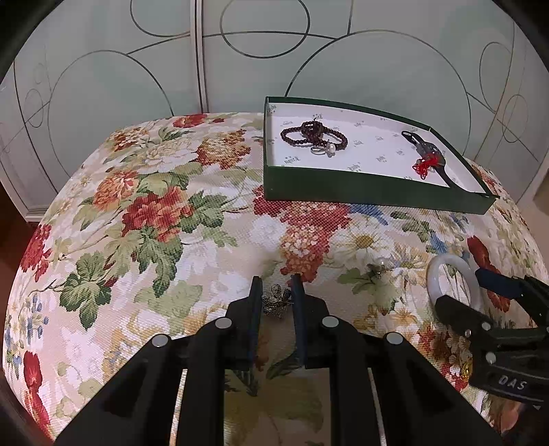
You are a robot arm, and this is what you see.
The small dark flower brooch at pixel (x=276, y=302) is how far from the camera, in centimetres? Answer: 12.4 cm.
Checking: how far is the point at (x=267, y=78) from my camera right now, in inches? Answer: 11.8 in.
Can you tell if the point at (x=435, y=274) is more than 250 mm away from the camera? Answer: No.
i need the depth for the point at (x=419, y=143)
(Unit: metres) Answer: 0.266 m.
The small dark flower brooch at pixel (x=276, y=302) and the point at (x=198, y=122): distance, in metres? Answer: 0.300 m.
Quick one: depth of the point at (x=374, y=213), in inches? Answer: 7.0 in.
